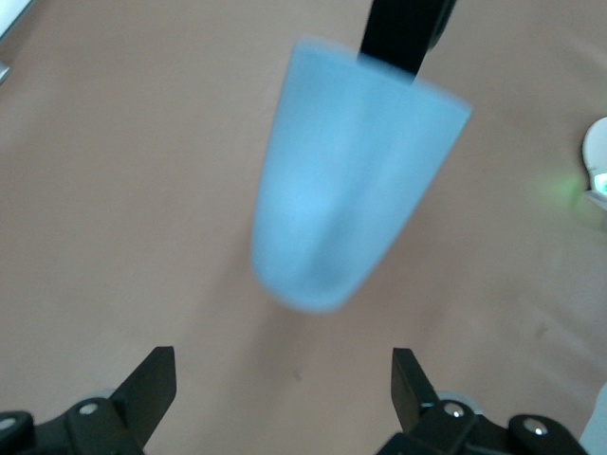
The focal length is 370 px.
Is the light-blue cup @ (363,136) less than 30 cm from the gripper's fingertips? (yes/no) yes
